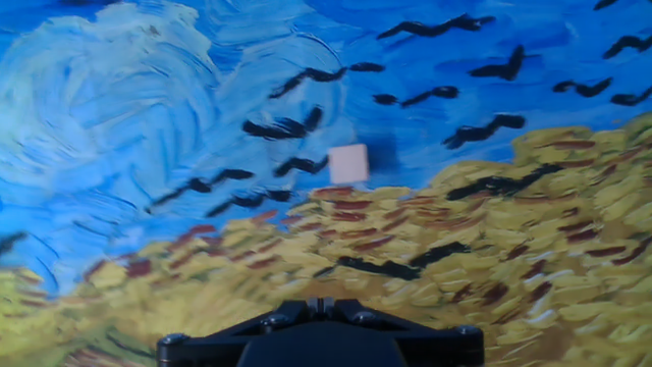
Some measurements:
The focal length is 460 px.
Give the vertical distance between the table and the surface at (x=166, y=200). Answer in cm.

0.0 cm

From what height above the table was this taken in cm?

40.0 cm

